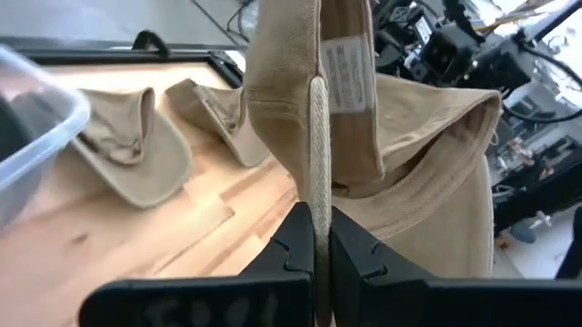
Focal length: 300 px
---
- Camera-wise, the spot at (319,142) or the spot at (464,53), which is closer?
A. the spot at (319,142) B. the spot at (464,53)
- A. the spot at (319,142)
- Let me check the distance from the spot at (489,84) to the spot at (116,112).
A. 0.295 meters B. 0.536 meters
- B. 0.536 meters
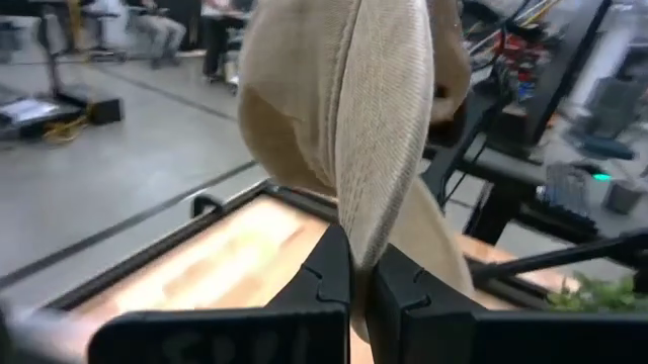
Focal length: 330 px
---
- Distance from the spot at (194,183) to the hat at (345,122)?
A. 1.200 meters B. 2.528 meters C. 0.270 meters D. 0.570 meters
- B. 2.528 meters
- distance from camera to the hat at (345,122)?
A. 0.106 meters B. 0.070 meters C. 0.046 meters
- A. 0.106 meters
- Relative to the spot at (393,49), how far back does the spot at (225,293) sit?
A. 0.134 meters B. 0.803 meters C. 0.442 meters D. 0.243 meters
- C. 0.442 meters
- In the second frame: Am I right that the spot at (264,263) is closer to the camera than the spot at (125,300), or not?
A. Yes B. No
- B. No
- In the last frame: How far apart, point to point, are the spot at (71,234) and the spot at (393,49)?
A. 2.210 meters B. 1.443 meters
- A. 2.210 meters
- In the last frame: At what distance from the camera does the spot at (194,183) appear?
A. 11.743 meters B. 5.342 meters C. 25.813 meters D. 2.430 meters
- D. 2.430 meters
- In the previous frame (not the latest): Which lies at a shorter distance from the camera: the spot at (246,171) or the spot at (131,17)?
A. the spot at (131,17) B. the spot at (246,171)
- B. the spot at (246,171)
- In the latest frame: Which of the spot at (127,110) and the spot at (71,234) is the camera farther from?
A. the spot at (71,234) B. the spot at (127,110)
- B. the spot at (127,110)
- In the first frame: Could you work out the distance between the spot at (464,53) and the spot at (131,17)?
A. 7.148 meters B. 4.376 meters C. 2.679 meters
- C. 2.679 meters
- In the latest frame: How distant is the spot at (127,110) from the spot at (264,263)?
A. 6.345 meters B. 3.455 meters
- B. 3.455 meters
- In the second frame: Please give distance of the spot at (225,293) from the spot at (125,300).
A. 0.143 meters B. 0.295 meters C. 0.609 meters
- A. 0.143 meters
